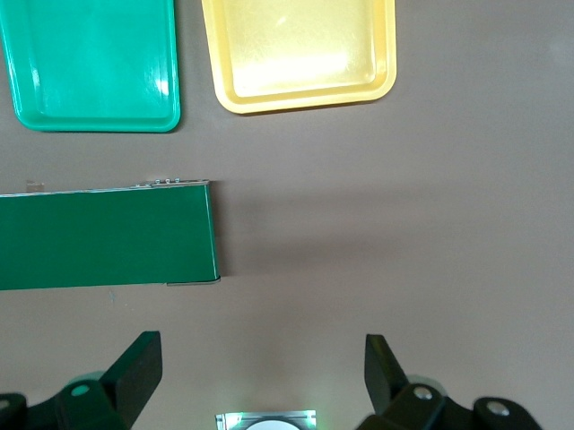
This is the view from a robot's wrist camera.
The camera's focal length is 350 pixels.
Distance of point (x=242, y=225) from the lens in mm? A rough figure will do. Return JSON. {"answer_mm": 585}
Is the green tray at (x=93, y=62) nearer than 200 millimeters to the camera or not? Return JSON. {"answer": false}
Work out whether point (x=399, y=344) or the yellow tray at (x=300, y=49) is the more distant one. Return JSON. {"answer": "point (x=399, y=344)"}
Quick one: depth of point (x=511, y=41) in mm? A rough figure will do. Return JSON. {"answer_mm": 508}
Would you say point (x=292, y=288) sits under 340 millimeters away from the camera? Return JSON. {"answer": false}
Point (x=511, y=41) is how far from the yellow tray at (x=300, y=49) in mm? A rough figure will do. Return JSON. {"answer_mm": 311}
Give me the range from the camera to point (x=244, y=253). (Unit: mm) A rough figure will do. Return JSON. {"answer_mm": 597}
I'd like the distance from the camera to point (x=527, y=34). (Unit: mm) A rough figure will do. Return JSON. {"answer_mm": 505}
